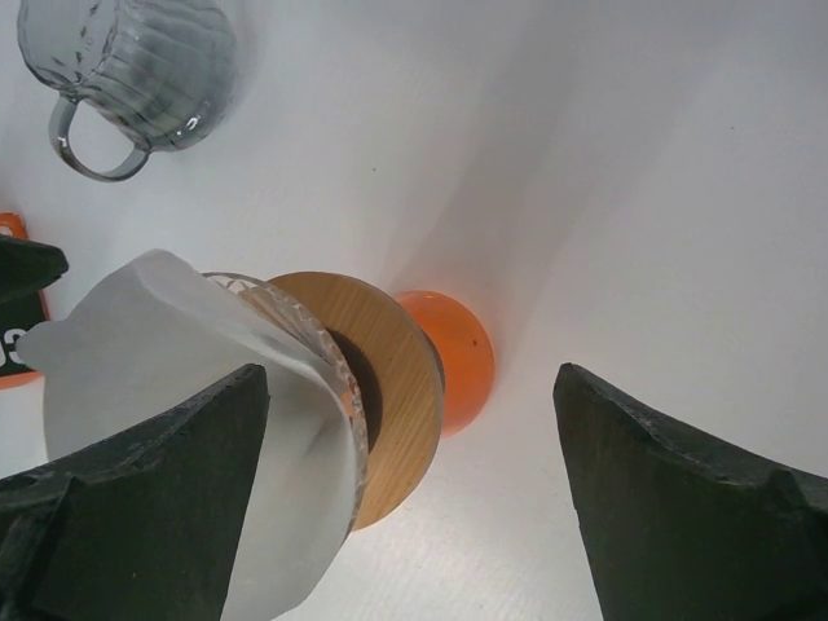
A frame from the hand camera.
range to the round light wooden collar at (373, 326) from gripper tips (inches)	2.2
